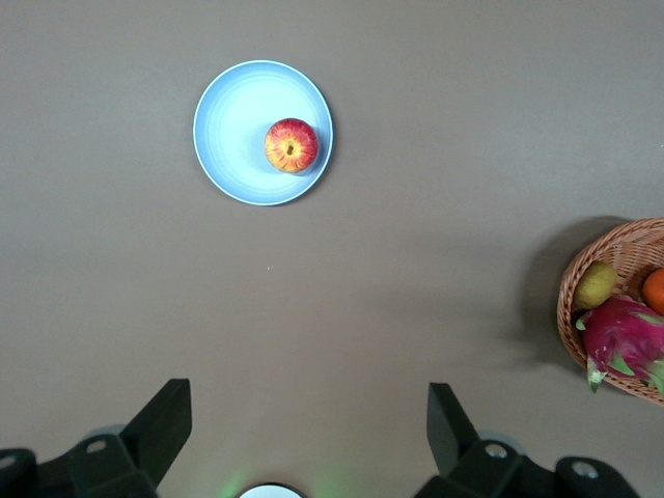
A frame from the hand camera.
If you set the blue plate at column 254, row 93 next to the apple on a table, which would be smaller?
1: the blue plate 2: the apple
2: the apple
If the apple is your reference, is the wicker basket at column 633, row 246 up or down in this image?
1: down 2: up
1: down
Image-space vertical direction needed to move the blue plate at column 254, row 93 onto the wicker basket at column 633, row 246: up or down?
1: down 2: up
1: down
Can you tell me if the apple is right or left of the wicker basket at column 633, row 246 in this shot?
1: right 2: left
2: left
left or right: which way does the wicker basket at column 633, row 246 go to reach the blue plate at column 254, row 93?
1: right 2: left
2: left
